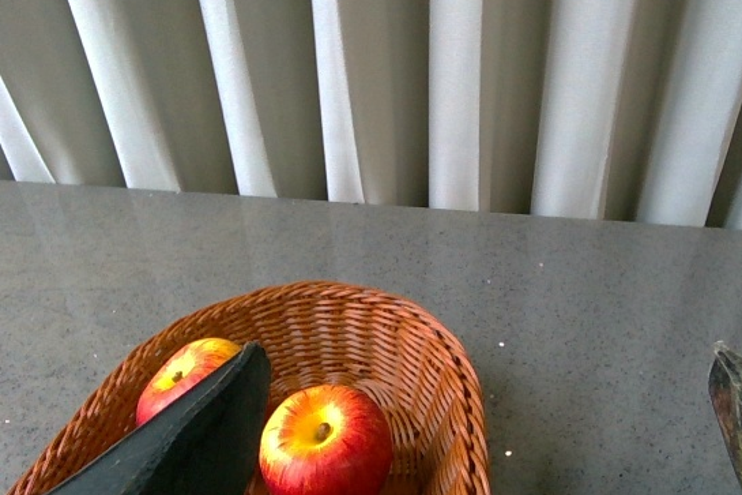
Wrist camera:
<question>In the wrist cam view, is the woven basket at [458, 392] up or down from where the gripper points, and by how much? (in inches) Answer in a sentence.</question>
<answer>That's 6.5 inches down, gripper frame.</answer>
